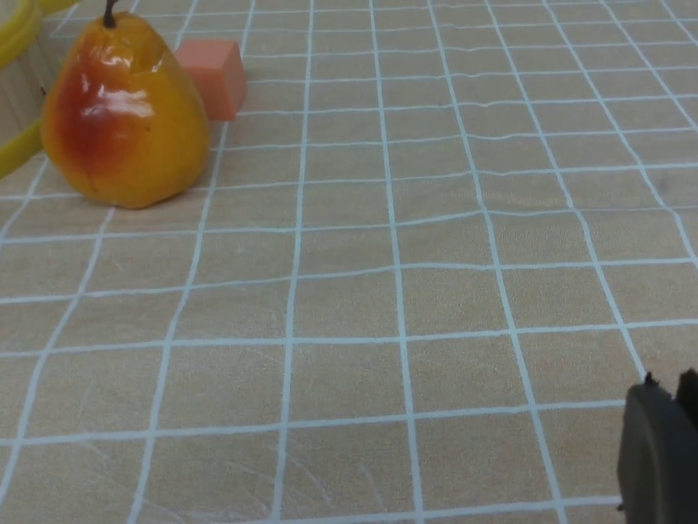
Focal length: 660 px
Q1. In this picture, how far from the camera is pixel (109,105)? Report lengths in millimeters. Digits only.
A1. 316

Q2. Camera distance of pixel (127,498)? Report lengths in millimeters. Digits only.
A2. 233

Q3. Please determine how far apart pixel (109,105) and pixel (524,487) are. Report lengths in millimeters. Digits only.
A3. 246

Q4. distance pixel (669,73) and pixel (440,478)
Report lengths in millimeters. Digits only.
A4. 357

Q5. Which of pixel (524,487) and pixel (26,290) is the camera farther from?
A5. pixel (26,290)

